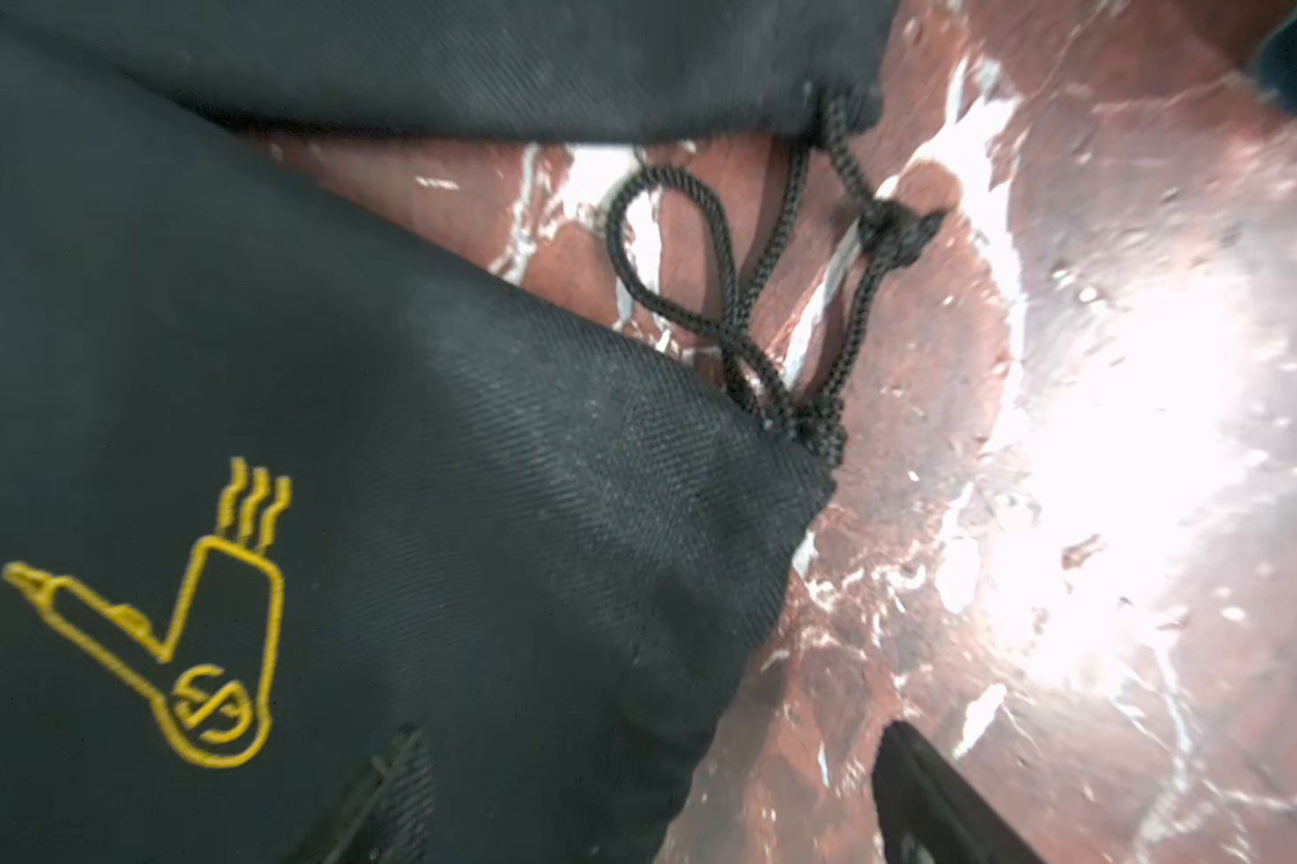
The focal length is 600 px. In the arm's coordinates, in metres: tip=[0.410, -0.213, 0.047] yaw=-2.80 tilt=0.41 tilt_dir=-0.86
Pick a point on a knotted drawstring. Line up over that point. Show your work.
Knotted drawstring: at (736, 307)
Where the gripper would land: (666, 684)
Error right in the image: about 0.012 m
Error up in the image: about 0.067 m
Image right, in the arm's axes = (cos(yaw), sin(yaw)) = (cos(-2.80), sin(-2.80)) = (-0.942, -0.335)
Image up, in the arm's axes = (-sin(yaw), cos(yaw)) = (0.335, -0.942)
Move = error right * image right + error up * image up = 0.012 * (-0.942, -0.335) + 0.067 * (0.335, -0.942) = (0.011, -0.067) m
Goal = tip + move = (0.410, -0.213) + (0.011, -0.067) = (0.421, -0.280) m
Length of the move = sqrt(0.011^2 + (-0.067)^2) = 0.068 m
Lined up already (within 0.02 m)? 0.068 >= 0.02, so no
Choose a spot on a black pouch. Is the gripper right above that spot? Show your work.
Black pouch: at (171, 479)
Where the gripper would land: (666, 684)
Error right in the image: about -0.106 m
Error up in the image: about 0.033 m
Image right, in the arm's axes = (cos(yaw), sin(yaw)) = (cos(-2.80), sin(-2.80)) = (-0.942, -0.335)
Image up, in the arm's axes = (-sin(yaw), cos(yaw)) = (0.335, -0.942)
Move = error right * image right + error up * image up = -0.106 * (-0.942, -0.335) + 0.033 * (0.335, -0.942) = (0.111, 0.004) m
Goal = tip + move = (0.410, -0.213) + (0.111, 0.004) = (0.521, -0.209) m
Length of the move = sqrt(0.111^2 + 0.004^2) = 0.111 m
Lined up (within 0.02 m)? 0.111 >= 0.02, so no
